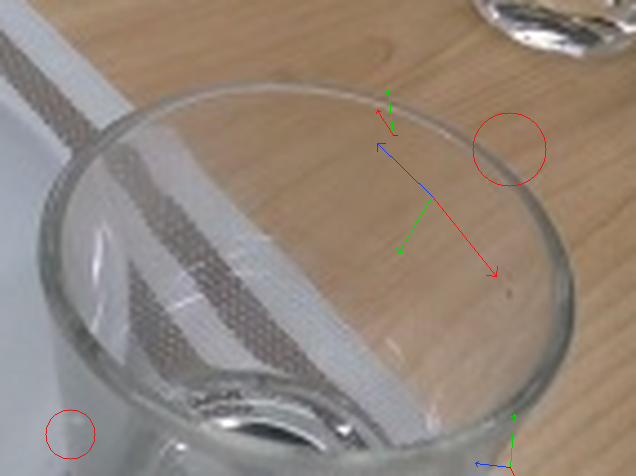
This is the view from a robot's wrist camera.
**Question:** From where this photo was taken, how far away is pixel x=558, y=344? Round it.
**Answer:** 13 centimeters.

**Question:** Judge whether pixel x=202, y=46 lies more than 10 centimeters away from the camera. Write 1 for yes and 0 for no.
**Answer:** 1

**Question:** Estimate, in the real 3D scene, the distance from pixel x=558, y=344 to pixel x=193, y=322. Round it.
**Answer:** 7 centimeters.

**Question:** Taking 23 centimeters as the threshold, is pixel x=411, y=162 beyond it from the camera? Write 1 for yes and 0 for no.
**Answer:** 0

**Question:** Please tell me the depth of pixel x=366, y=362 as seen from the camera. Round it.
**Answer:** 18 centimeters.

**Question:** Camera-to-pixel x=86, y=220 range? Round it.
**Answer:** 14 centimeters.

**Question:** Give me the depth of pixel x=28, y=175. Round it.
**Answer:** 23 centimeters.

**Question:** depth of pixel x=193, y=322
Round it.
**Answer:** 18 centimeters.

